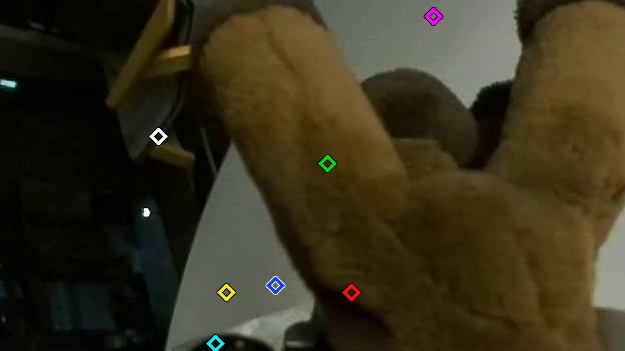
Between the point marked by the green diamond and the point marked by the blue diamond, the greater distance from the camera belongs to the point marked by the blue diamond.
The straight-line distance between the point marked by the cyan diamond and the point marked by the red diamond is 0.025 m.
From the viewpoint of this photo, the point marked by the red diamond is 0.110 m away.
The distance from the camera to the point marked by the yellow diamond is 0.545 m.
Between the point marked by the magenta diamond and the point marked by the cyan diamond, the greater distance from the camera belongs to the point marked by the magenta diamond.
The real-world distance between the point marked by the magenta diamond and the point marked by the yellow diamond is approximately 0.249 m.
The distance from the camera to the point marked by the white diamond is 1.976 m.
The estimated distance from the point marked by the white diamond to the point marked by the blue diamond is 1.536 m.
